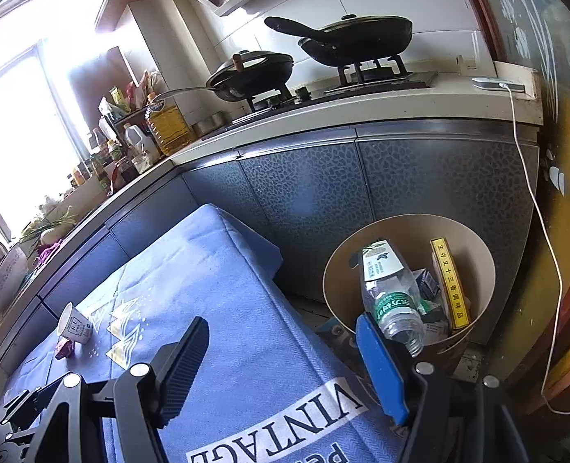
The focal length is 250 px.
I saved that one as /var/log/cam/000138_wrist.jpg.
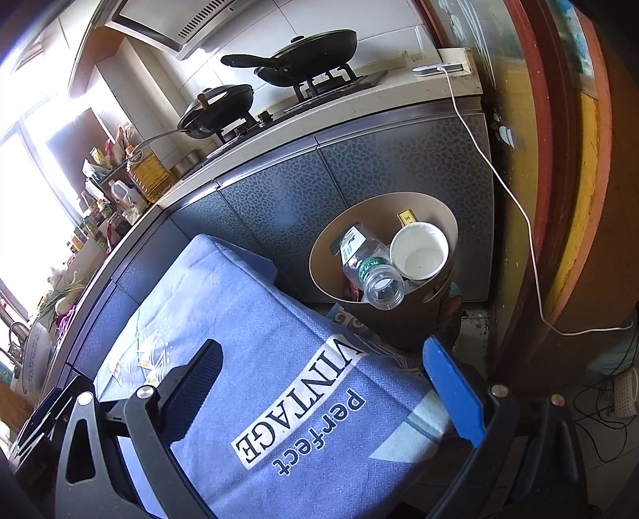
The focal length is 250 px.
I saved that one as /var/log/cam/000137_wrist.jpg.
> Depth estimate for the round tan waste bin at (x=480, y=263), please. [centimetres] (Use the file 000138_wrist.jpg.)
The depth of the round tan waste bin at (x=480, y=263) is 24.4cm.
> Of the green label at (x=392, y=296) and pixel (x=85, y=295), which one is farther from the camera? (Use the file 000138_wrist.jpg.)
Seen from the camera, of pixel (x=85, y=295) and the green label at (x=392, y=296) the further one is pixel (x=85, y=295).
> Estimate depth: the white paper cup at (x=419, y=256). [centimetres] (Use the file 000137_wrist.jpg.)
The white paper cup at (x=419, y=256) lies at roughly 27.1cm from the camera.
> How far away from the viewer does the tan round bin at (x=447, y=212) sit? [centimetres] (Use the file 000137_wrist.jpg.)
From the look of it, the tan round bin at (x=447, y=212) is 29.8cm from the camera.
